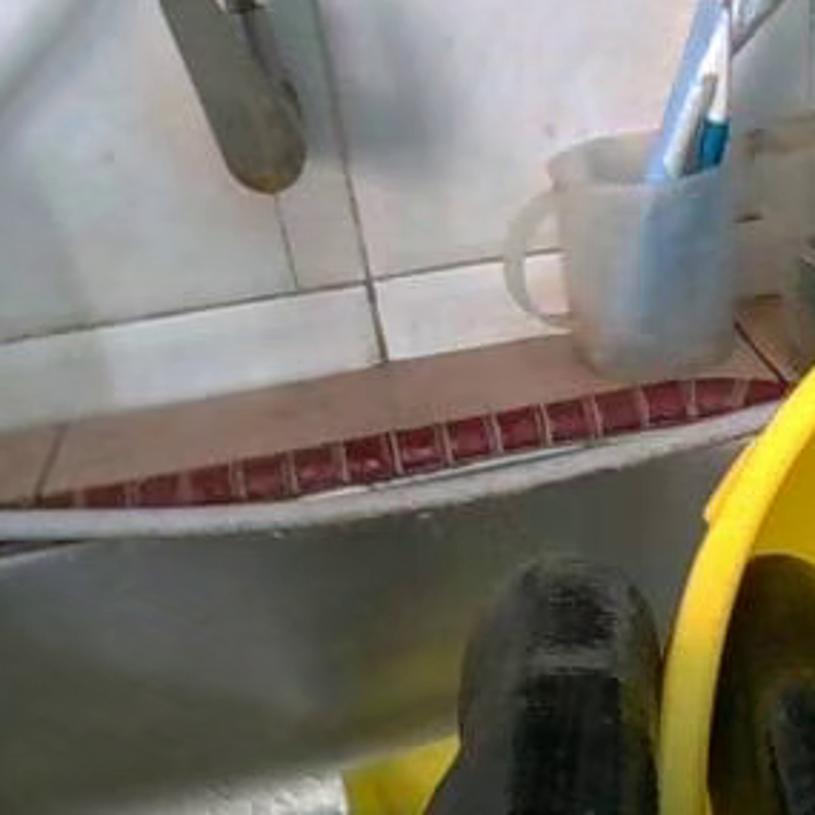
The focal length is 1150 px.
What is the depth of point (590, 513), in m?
0.432
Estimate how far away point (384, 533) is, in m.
0.420
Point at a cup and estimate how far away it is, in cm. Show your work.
Pixel: (644, 247)
Edges: (617, 375), (622, 135)
Size in pixels = √((622 - 617)² + (375 - 135)²) = 240 px
True size ≈ 9.0 cm
Distance = focal length · true size / size in pixels = 1150 · 9.0 / 240 = 43.1 cm
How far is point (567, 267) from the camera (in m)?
0.442
